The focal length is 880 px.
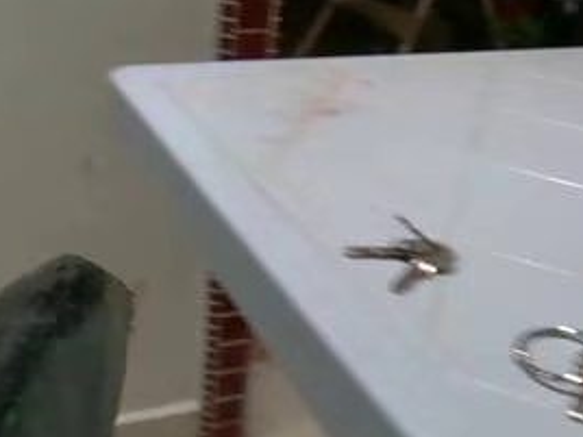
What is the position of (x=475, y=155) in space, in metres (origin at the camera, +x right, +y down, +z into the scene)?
(0.111, -0.038, 0.529)

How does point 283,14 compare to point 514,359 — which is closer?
point 514,359

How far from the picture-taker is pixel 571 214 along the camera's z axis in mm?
466

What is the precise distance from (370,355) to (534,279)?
10.5 centimetres

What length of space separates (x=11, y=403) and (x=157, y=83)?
21.56 inches

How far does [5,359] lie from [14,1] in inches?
37.75

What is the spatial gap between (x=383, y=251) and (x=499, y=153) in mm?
159

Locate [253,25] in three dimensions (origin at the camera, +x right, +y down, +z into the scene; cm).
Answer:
(-4.3, -22.3, 102.9)

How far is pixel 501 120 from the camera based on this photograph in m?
0.590

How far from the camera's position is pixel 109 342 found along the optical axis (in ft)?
0.305

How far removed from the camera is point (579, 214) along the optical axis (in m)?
0.467

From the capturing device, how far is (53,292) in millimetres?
85

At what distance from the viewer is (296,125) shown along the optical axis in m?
0.550

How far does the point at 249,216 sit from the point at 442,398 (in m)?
0.156

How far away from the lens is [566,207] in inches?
18.57

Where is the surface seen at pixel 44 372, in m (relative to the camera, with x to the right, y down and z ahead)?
(-0.021, 0.013, 0.076)

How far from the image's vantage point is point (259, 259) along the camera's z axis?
398mm

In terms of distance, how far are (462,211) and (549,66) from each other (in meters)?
0.343

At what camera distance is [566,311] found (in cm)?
37.4

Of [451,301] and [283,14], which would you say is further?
[283,14]
